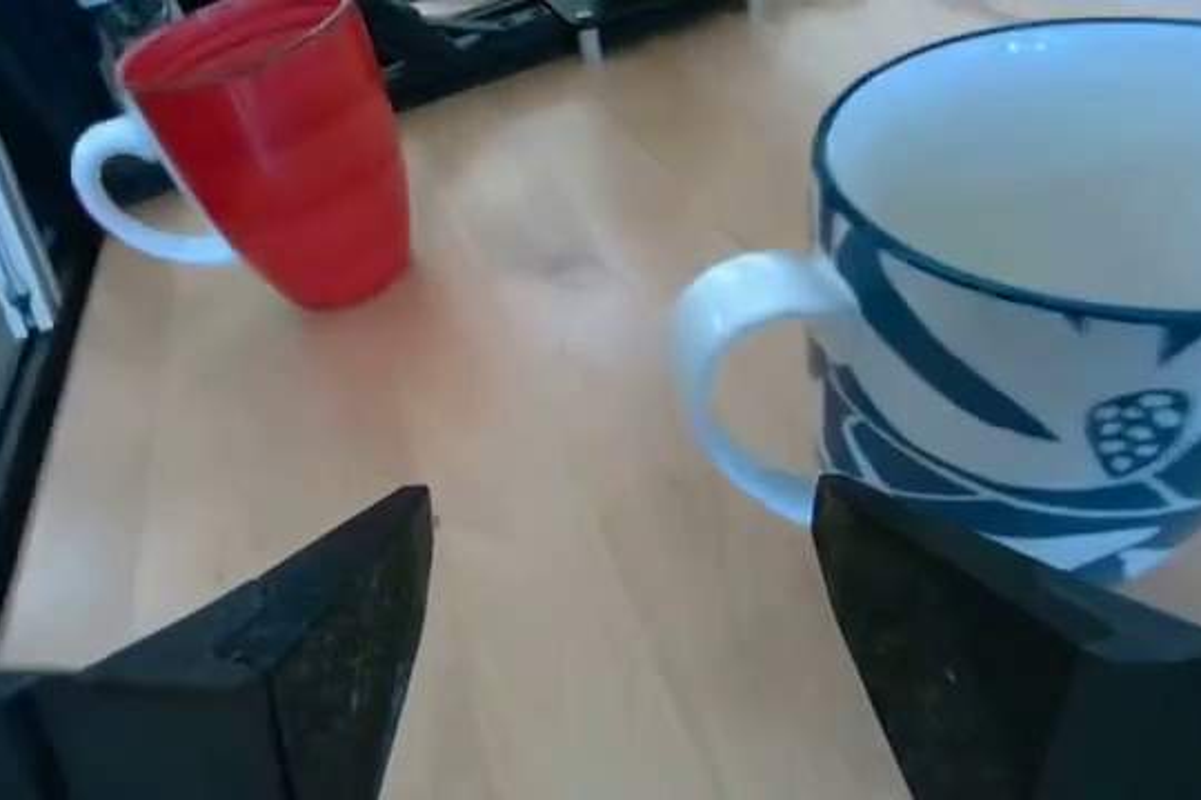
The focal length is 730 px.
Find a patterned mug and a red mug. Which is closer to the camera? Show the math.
Patterned mug: pixel (1008, 423), depth ≈ 10.7 cm
Red mug: pixel (252, 87), depth ≈ 23.0 cm
Comparison: 10.7 < 23.0
Closer to the camera: patterned mug
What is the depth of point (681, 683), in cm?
17.3
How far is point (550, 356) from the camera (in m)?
0.261
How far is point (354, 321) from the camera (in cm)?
29.9
